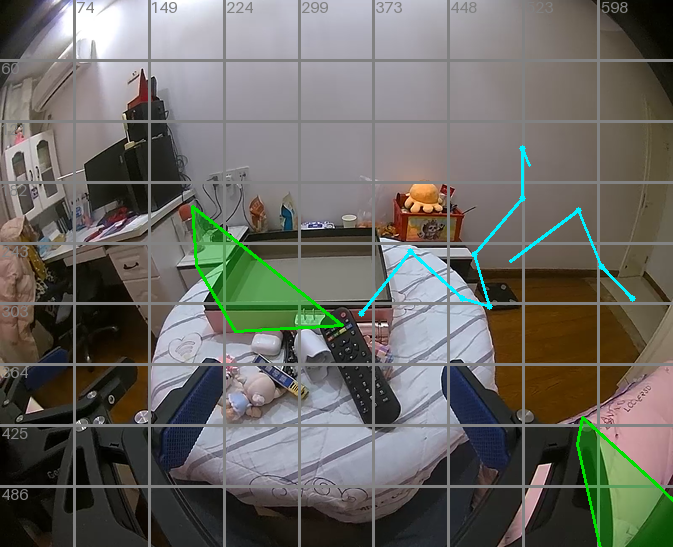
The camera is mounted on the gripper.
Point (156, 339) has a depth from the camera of 135.2 cm.
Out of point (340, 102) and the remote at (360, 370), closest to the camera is the remote at (360, 370).
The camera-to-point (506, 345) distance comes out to 112.4 cm.
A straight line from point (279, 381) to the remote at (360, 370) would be 9.5 cm long.
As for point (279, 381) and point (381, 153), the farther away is point (381, 153).
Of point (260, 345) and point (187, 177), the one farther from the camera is point (187, 177).
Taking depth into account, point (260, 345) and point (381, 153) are 117.6 cm apart.
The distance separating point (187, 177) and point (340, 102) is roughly 95.5 cm.
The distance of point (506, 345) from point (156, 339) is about 204.3 cm.
